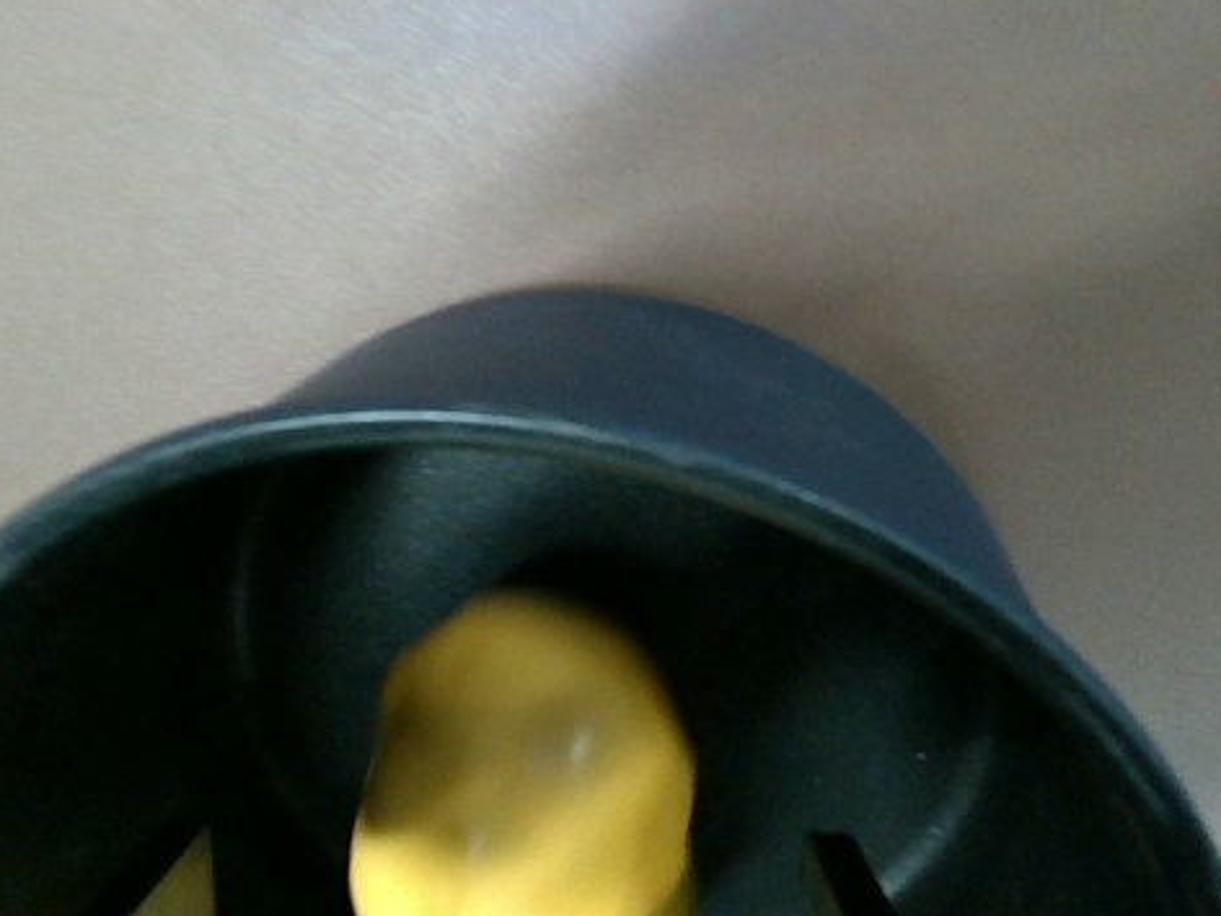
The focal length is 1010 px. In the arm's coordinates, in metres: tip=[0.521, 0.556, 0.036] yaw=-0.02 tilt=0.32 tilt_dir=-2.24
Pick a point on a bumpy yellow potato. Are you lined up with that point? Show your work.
Bumpy yellow potato: pixel (523, 865)
Where the gripper would land: (514, 852)
Error right in the image ≈ 0.005 m
Error up in the image ≈ 0.009 m
Image right, in the arm's axes = (cos(yaw), sin(yaw)) = (cos(-0.02), sin(-0.02)) = (1.000, -0.020)
Image up, in the arm's axes = (-sin(yaw), cos(yaw)) = (0.020, 1.000)
Move = error right × image right + error up × image up = 0.005 × (1.000, -0.020) + 0.009 × (0.020, 1.000) = (0.005, 0.009) m
Goal = tip + move = (0.521, 0.556) + (0.005, 0.009) = (0.526, 0.565) m
Distance to move = √(0.005² + 0.009²) = 0.010 m
Lined up (within 0.02 m)? 0.010 < 0.02, so yes
